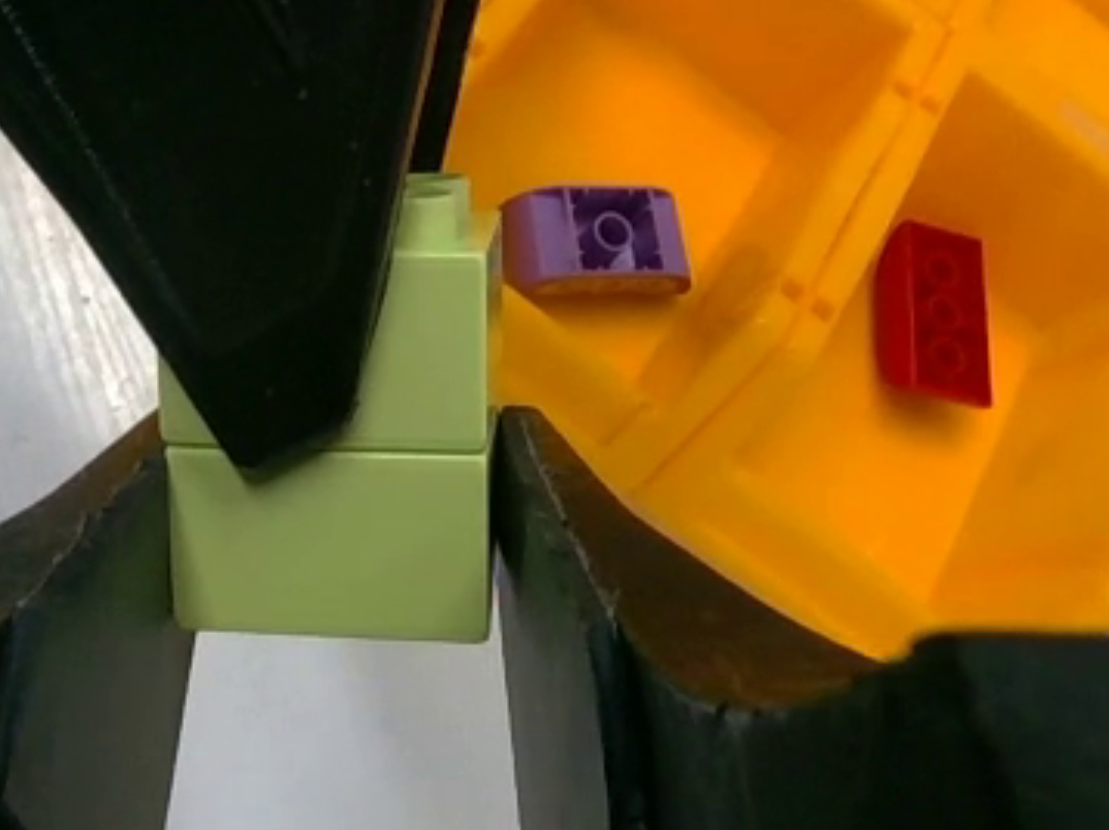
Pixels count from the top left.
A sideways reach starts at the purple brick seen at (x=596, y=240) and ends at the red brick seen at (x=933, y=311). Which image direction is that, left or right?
Right.
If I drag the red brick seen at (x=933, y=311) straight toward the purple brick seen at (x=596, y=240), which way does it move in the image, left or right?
Left.
